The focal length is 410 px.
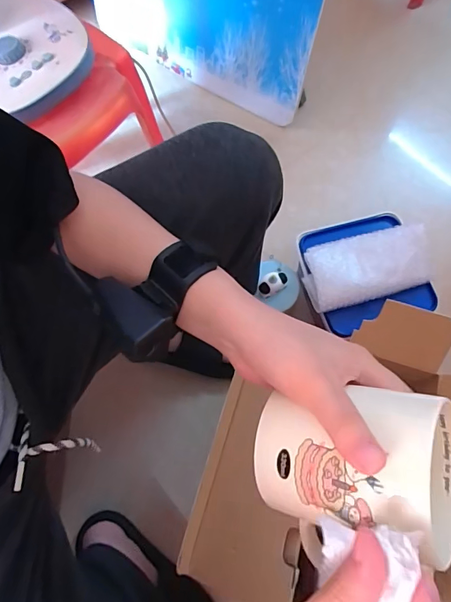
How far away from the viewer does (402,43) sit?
37.44 inches

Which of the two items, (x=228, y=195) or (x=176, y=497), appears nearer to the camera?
(x=228, y=195)

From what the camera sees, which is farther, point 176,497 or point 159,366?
point 159,366

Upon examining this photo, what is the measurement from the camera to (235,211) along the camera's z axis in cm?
35.9

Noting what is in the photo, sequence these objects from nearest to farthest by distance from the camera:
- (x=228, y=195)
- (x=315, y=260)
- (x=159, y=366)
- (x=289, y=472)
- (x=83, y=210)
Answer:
(x=289, y=472), (x=83, y=210), (x=228, y=195), (x=315, y=260), (x=159, y=366)

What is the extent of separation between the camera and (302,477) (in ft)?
0.745

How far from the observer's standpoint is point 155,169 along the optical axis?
36.7 cm

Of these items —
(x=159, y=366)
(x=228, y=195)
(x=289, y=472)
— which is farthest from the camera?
(x=159, y=366)

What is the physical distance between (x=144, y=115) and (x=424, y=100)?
704 mm

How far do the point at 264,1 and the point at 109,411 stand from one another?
78.7cm

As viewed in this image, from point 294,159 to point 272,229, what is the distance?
176 mm

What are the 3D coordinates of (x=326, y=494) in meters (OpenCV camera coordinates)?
(0.053, 0.096, 0.219)

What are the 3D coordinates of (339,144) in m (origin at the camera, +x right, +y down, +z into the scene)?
(0.258, -0.359, 0.870)

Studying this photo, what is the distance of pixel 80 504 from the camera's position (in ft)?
2.175

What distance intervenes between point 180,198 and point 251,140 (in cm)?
9.3

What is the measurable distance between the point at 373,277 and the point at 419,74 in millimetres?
661

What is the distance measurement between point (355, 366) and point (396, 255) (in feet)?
1.371

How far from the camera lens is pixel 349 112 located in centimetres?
90.6

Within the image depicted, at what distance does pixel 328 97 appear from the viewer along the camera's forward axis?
0.907 meters

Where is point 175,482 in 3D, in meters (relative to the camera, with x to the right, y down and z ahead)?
(-0.078, 0.280, 0.689)

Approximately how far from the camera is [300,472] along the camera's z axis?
0.748 feet

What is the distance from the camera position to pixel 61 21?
1.695 feet

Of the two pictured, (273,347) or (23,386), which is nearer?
(273,347)
